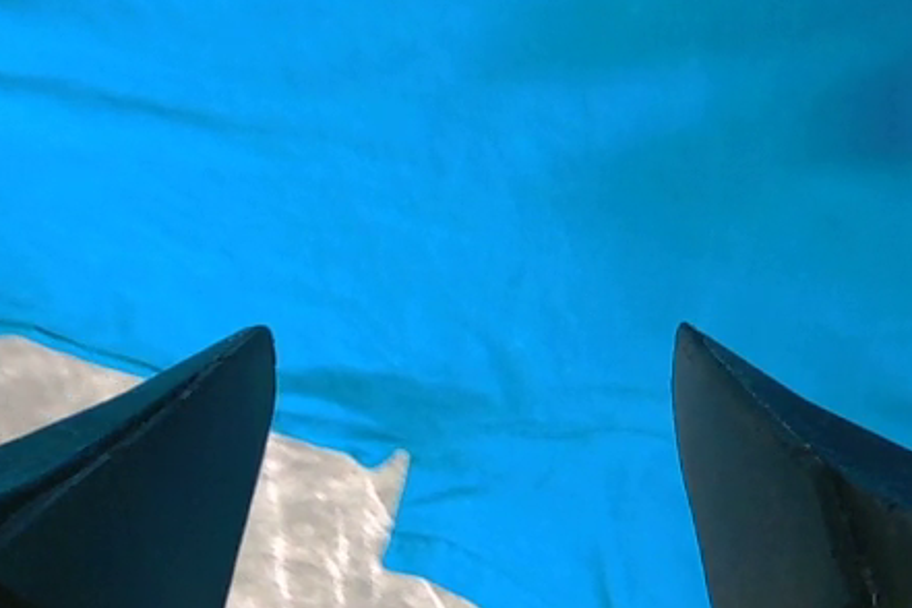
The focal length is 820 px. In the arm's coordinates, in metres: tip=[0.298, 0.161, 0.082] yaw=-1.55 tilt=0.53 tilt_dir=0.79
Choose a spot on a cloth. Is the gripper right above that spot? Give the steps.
Cloth: pixel (462, 71)
Going straight down, the gripper lands at: (584, 196)
Gap right in the image ~ -0.032 m
Gap up in the image ~ 0.030 m
Image right, in the arm's axes = (cos(yaw), sin(yaw)) = (cos(-1.55), sin(-1.55)) = (0.021, -1.000)
Image up, in the arm's axes = (-sin(yaw), cos(yaw)) = (1.000, 0.021)
Move = gap right * image right + gap up * image up = -0.032 * (0.021, -1.000) + 0.030 * (1.000, 0.021) = (0.029, 0.033) m
Target = tip + move = (0.298, 0.161) + (0.029, 0.033) = (0.327, 0.194) m
Distance to move = sqrt(0.029**2 + 0.033**2) = 0.044 m
Lined up (within 0.02 m)? 0.044 >= 0.02, so no
